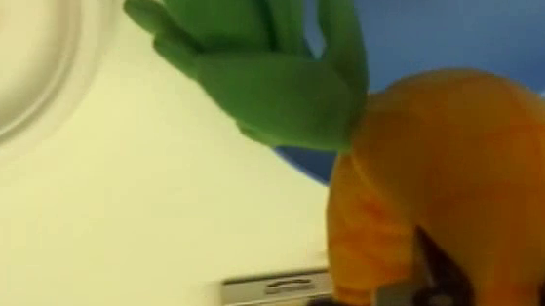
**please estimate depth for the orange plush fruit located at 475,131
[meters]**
roughly 0.158 meters

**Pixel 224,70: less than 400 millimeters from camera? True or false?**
true

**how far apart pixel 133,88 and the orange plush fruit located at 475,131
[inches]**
roughly 8.3 inches

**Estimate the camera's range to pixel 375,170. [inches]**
roughly 6.6 inches

